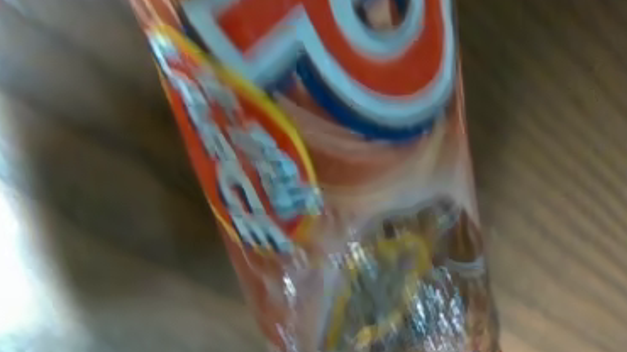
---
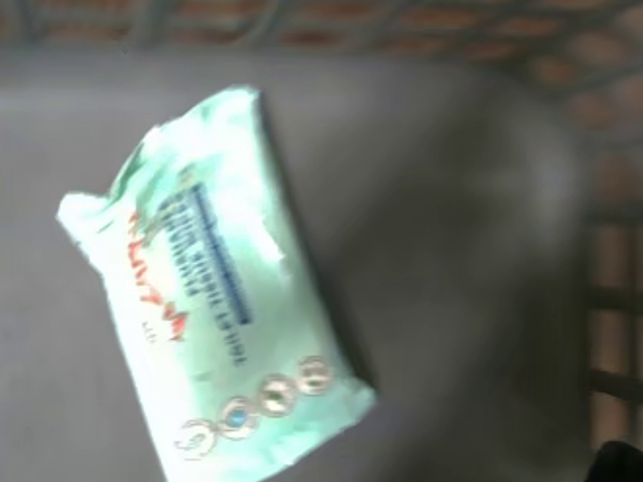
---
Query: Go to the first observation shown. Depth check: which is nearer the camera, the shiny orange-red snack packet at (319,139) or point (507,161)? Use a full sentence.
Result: Of the shiny orange-red snack packet at (319,139) and point (507,161), the shallower in depth is the shiny orange-red snack packet at (319,139).
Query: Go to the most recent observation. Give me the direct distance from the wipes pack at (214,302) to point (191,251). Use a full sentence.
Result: Point (191,251) lies at a distance from the wipes pack at (214,302) of about 0.8in.
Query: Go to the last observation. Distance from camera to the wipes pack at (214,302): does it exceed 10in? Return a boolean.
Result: false
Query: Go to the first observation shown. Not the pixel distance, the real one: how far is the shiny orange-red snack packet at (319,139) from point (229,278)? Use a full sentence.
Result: The real-world distance between the shiny orange-red snack packet at (319,139) and point (229,278) is approximately 1.4in.
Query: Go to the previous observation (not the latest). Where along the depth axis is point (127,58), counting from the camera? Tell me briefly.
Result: The range from the camera to point (127,58) is 3.1in.
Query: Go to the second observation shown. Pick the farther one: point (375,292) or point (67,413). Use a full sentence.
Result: As for point (375,292) and point (67,413), the farther away is point (375,292).
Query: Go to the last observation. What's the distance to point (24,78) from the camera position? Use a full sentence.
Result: The distance from the camera to point (24,78) comes out to 8.1in.
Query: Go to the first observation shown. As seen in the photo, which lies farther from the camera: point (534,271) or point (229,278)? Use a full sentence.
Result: Comparing point (229,278) and point (534,271), the more distant object is point (534,271).
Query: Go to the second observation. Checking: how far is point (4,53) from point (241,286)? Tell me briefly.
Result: A string stretched from point (4,53) to point (241,286) would measure 4.3in.
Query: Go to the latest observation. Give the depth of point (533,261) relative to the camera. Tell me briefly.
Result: Point (533,261) appears at a camera distance of 10.8in.
